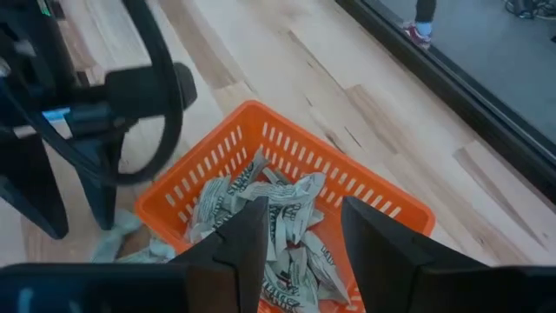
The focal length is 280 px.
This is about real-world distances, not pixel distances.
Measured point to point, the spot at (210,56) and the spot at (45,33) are 18.1 centimetres apart.
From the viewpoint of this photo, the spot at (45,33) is 15.1 centimetres away.
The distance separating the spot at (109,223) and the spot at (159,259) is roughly 4.3 centimetres.
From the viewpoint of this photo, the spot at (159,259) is 19.4 centimetres away.
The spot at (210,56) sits 31.8 centimetres from the camera.
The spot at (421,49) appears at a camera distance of 32.7 centimetres.
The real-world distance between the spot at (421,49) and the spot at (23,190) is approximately 38.7 centimetres.
